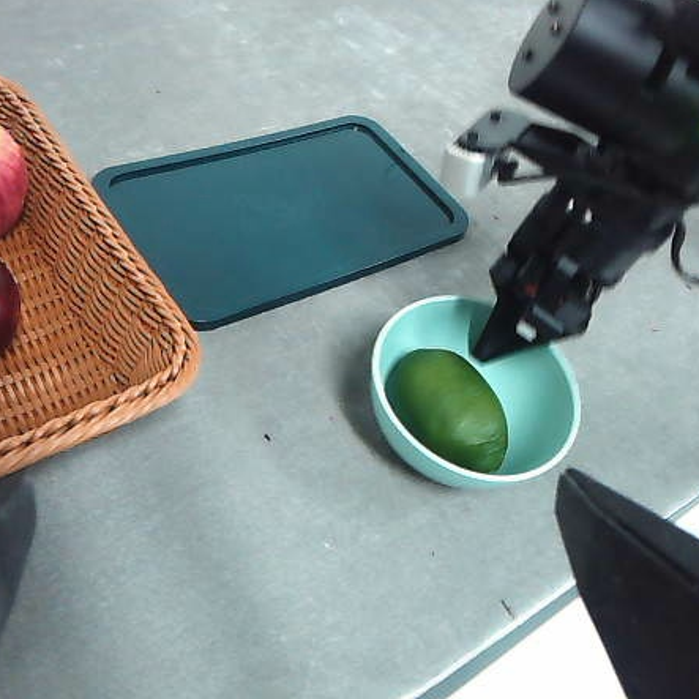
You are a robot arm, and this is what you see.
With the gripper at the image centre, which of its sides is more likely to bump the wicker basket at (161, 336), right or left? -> left
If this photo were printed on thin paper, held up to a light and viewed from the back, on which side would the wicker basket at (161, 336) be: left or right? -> right
